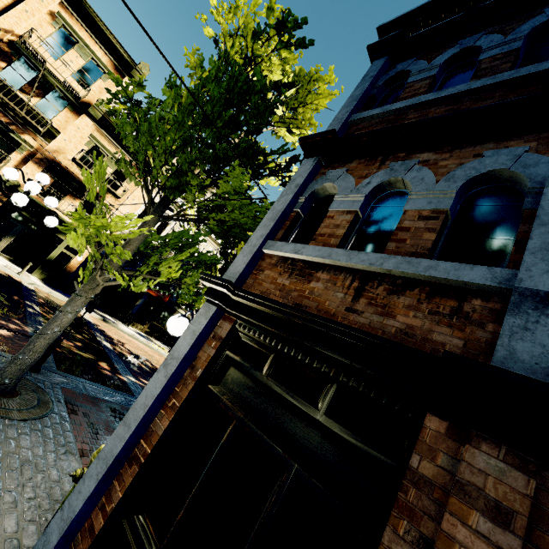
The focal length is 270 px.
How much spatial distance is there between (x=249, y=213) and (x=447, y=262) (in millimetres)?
4539

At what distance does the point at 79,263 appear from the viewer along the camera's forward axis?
18.5 meters

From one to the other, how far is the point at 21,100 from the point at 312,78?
1747 cm

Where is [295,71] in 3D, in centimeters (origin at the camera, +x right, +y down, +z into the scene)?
(55, -535, 724)

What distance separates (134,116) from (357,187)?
493 cm

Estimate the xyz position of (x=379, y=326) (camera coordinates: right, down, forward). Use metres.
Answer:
(0.91, 0.45, 2.37)

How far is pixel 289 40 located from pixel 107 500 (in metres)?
7.71

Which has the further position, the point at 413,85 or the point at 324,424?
the point at 413,85

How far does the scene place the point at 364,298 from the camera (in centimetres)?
260

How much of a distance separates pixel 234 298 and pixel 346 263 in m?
1.49

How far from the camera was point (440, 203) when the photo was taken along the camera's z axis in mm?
2746

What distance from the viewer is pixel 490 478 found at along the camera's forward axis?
4.63 ft

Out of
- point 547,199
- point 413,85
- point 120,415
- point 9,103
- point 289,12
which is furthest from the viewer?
point 9,103

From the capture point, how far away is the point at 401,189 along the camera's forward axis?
3.40 meters

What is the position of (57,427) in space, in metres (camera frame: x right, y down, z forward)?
(-3.90, 2.74, 4.92)

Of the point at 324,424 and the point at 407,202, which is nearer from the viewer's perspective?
the point at 324,424

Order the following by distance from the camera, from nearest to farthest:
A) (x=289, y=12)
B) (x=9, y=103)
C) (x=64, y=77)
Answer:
(x=289, y=12) → (x=9, y=103) → (x=64, y=77)

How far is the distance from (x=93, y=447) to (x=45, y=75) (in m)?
21.0

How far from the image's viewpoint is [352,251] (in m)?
2.91

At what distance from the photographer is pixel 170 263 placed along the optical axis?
484 cm

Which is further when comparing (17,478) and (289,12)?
(289,12)

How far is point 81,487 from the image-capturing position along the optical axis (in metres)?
2.94

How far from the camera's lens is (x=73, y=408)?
19.3 ft
